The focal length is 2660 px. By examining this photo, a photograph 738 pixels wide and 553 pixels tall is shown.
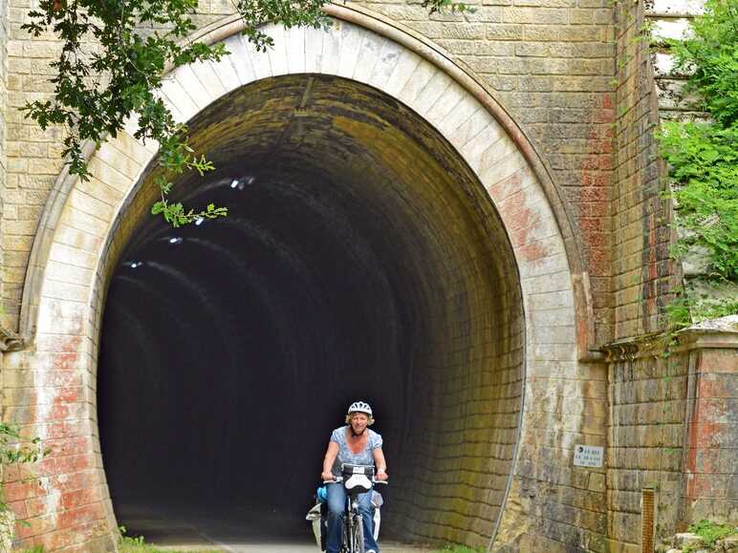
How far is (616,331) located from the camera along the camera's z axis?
2784 cm

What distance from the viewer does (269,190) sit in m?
39.7

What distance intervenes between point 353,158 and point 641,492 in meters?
9.79

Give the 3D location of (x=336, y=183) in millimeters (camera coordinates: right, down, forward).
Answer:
(-437, -1266, 36250)

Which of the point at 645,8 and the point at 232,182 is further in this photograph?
the point at 232,182

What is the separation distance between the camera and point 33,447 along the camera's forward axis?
2516cm

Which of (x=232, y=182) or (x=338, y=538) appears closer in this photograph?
(x=338, y=538)

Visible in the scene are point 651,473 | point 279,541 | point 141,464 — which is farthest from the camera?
point 141,464

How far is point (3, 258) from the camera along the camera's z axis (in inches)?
1019

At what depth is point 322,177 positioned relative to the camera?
3650 centimetres

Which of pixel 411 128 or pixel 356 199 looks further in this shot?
pixel 356 199

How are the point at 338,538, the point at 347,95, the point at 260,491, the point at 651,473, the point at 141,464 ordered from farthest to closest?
the point at 141,464 → the point at 260,491 → the point at 347,95 → the point at 651,473 → the point at 338,538

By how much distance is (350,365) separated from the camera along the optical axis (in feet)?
140

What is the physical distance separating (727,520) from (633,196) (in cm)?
633

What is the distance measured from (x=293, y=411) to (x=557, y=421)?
21.7 m

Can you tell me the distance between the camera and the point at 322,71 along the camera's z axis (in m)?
28.1

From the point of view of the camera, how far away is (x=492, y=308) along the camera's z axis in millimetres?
30781

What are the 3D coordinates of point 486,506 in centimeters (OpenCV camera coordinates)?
(127, 251, 2891)

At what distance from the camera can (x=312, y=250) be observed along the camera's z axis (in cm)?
4212

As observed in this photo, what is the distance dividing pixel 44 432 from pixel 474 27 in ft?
22.5

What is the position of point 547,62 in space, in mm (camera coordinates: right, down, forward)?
(1947, -2338, 29000)

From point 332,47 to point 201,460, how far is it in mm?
35701

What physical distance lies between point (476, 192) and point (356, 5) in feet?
8.48
